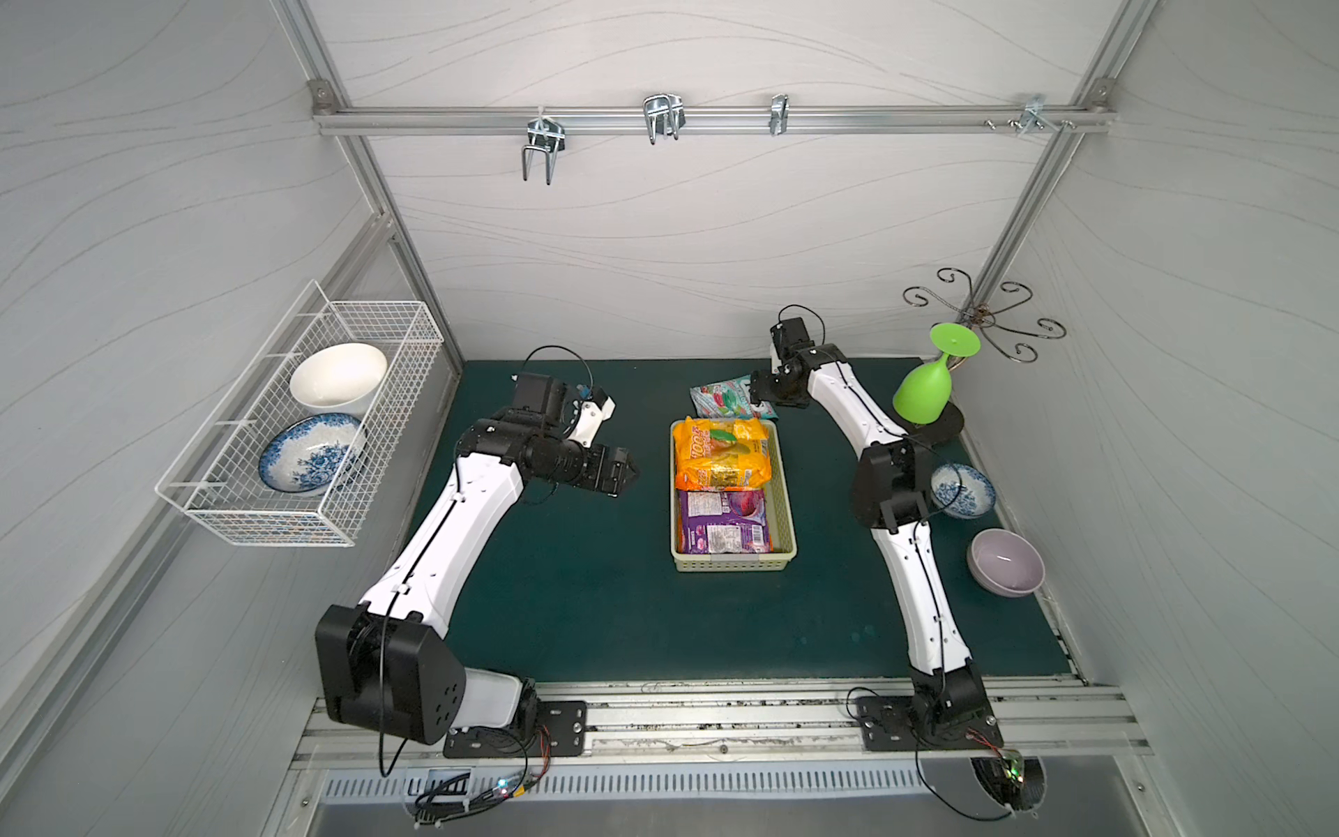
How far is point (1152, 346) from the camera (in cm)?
73.5
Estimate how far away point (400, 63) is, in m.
0.79
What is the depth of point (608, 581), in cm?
89.5
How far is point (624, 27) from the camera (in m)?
0.75
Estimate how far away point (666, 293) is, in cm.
112.7
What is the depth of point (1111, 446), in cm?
80.3
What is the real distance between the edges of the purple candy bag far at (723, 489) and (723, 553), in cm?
11.7
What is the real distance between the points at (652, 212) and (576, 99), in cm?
22.4
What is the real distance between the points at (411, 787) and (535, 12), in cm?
111.6
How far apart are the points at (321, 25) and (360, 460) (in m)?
0.66
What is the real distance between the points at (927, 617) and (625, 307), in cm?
81.6
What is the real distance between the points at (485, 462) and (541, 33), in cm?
65.1
